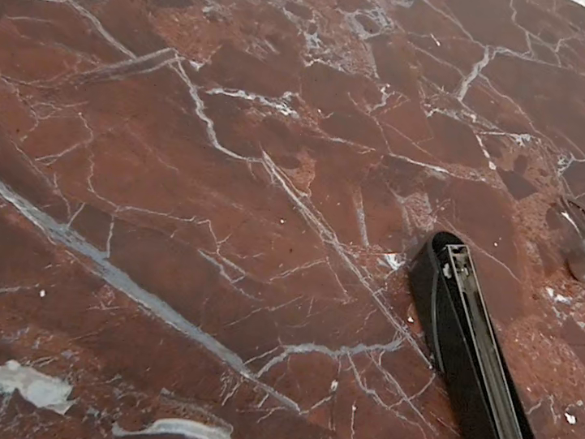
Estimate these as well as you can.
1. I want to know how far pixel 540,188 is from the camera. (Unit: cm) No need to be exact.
It's about 37 centimeters away.
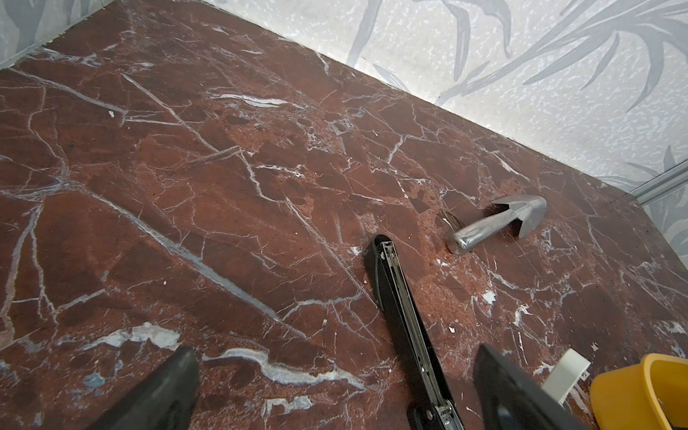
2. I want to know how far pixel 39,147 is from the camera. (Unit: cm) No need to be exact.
It's about 23 centimeters away.
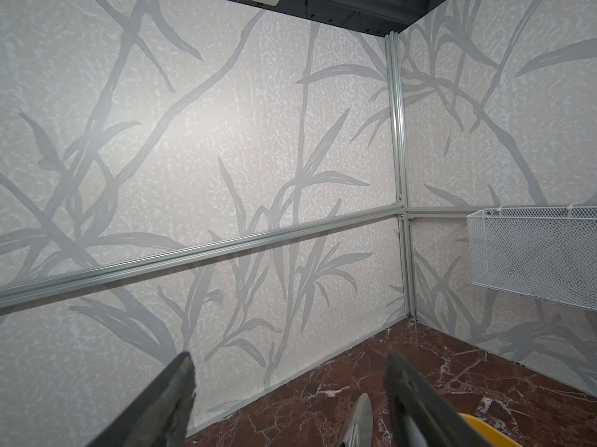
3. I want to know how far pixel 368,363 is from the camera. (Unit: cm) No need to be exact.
It's about 73 centimeters away.
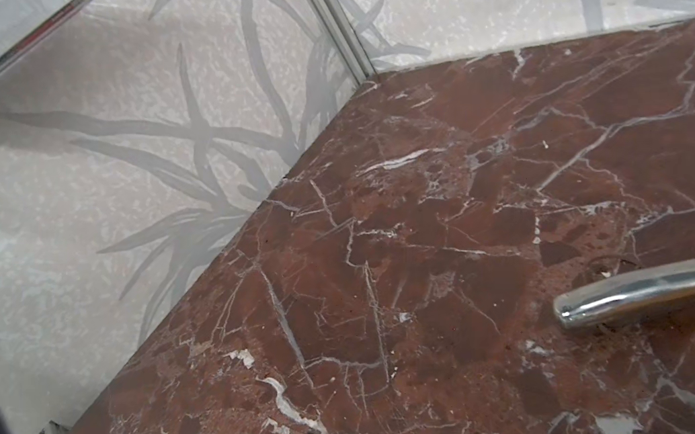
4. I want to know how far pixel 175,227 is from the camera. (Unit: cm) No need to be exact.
It's about 69 centimeters away.
